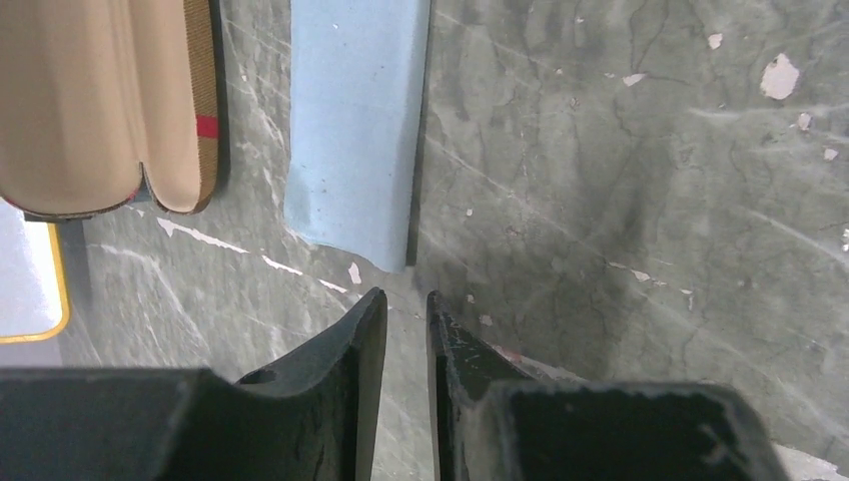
<question>How far does the TCP still need to travel forward to reach the level of the limp light-blue cloth at (357, 39)?</question>
<answer>71 mm.</answer>
<question>which way to nudge the arm for the limp light-blue cloth at (357, 39), left or right</question>
<answer>Left.</answer>
